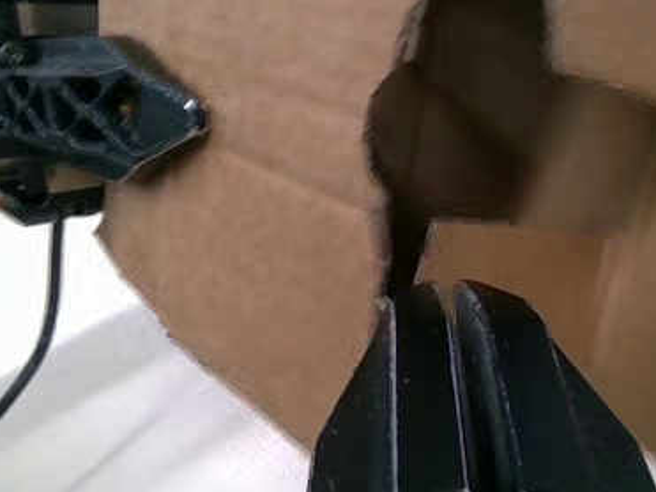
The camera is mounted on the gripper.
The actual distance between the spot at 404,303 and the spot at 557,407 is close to 1.2 in.
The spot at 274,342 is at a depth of 4.6 in.
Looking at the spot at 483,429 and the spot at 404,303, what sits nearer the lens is the spot at 483,429.
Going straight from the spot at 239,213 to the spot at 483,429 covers 2.6 in.
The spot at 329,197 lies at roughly 4.0 in from the camera.
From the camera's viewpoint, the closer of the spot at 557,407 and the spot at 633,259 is the spot at 557,407.
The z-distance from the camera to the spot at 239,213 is 4.7 in.
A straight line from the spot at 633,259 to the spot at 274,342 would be 2.6 in long.
